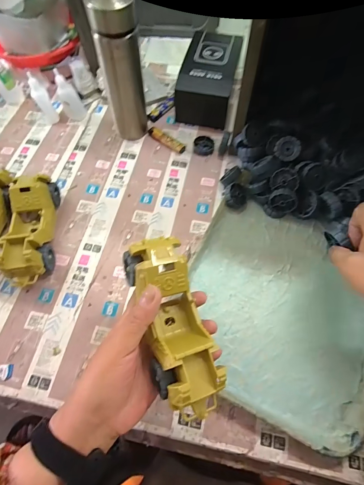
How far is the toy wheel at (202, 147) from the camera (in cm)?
52.0
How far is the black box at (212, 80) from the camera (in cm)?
54.4
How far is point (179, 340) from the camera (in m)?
0.256
